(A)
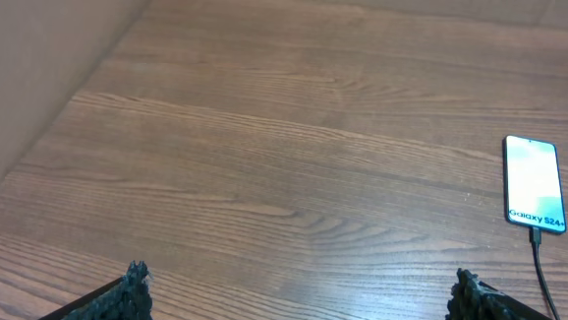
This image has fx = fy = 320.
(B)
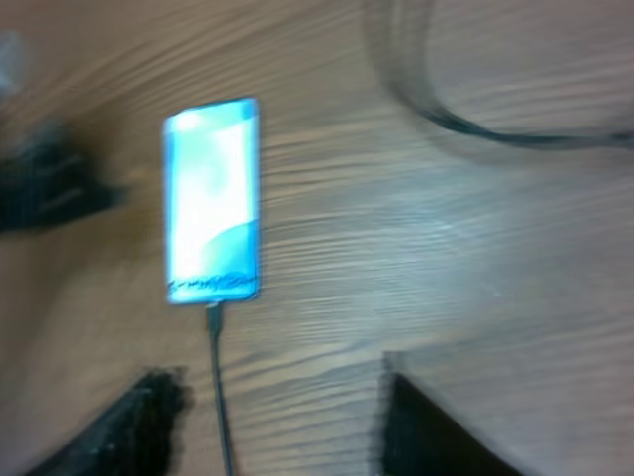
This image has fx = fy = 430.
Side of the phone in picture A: right.
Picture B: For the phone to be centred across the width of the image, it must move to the right.
